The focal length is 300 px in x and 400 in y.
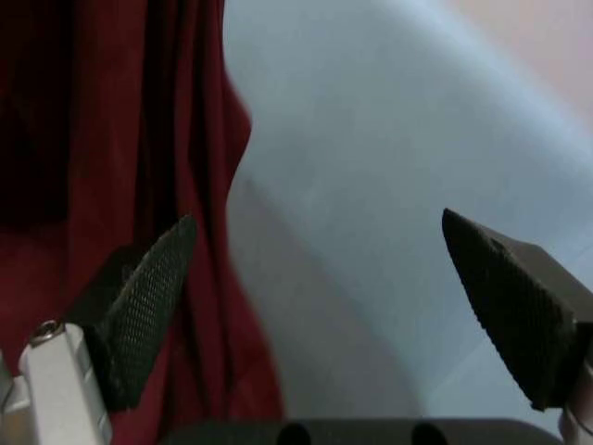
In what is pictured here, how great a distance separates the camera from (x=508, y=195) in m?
0.415

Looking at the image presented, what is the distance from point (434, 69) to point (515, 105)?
4.55 inches

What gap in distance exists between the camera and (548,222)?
0.395 metres

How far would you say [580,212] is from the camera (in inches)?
14.97

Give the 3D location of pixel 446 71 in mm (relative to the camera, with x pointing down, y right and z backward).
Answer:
(-168, 225, -437)

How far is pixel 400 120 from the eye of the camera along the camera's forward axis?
1.543 feet

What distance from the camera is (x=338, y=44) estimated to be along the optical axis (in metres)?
0.499

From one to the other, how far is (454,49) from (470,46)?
0.077ft

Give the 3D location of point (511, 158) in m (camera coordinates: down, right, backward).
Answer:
(-0.069, 0.303, -0.410)

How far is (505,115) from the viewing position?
41.4 cm

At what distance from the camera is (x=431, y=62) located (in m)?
0.443

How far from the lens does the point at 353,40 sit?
488mm

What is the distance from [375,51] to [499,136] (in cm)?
20.4

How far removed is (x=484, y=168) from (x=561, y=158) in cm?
8.9
